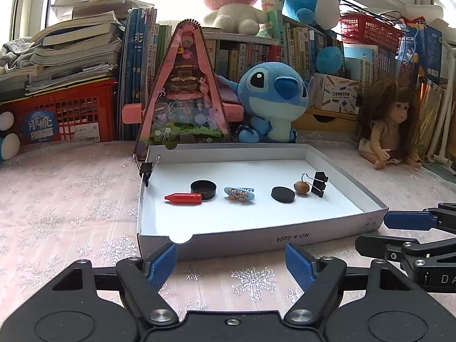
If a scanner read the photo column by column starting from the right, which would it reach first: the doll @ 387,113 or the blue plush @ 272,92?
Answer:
the doll
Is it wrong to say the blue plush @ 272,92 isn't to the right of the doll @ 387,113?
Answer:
no
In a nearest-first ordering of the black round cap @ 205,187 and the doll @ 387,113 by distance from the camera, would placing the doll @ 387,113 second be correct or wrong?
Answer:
correct
